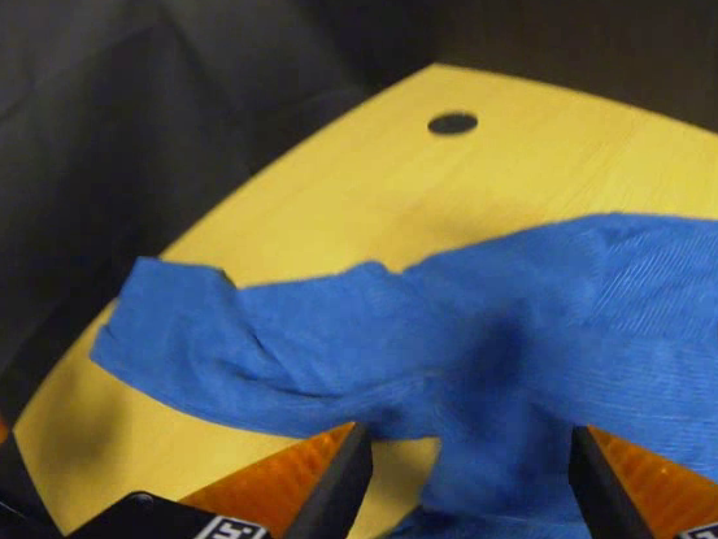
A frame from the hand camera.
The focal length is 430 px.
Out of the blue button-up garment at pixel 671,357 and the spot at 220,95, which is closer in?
The blue button-up garment at pixel 671,357
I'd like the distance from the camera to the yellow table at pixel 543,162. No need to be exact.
34 centimeters
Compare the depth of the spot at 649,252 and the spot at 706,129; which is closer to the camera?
The spot at 649,252
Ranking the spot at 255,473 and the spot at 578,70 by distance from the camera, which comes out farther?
The spot at 578,70
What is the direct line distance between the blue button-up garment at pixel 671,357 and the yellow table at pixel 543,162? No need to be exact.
23 centimeters
